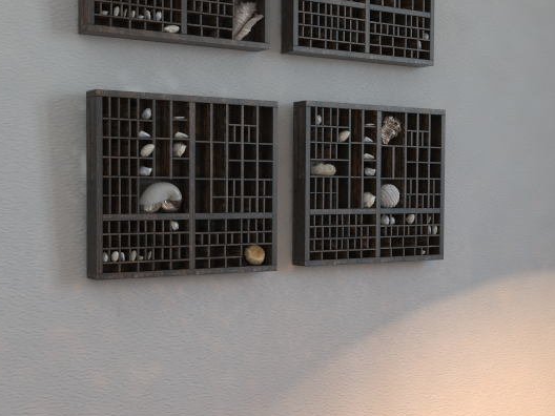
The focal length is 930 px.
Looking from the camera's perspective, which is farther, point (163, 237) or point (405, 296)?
point (405, 296)

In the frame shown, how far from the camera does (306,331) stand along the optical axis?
2.39 m

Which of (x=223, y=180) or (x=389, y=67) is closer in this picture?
(x=223, y=180)

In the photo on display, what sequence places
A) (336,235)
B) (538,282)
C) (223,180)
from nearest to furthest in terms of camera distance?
(223,180), (336,235), (538,282)

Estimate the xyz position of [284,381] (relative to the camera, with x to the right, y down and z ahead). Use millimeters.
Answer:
(17, 440, 2348)

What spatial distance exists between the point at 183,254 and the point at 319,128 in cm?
49

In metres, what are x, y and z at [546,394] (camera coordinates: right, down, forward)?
(0.83, 0.58, 2.87)

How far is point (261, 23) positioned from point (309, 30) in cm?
14

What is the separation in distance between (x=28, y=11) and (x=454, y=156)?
4.17 ft

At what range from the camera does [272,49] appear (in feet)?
7.75

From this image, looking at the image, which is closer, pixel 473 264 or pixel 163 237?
pixel 163 237

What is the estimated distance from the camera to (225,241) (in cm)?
220

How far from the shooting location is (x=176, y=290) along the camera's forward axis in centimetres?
219

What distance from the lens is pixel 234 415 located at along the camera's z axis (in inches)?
89.3

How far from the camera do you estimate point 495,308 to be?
2.76 m

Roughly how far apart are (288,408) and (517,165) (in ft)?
3.48

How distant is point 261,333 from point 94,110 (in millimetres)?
696

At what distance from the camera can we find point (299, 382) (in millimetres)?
2372

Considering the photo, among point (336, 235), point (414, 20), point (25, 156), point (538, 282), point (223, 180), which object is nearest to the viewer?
point (25, 156)

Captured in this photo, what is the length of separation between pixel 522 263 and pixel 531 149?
0.35 m

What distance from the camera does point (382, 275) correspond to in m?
2.53

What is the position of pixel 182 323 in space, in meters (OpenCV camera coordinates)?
(-0.22, 0.27, 2.20)

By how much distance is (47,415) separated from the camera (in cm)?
202
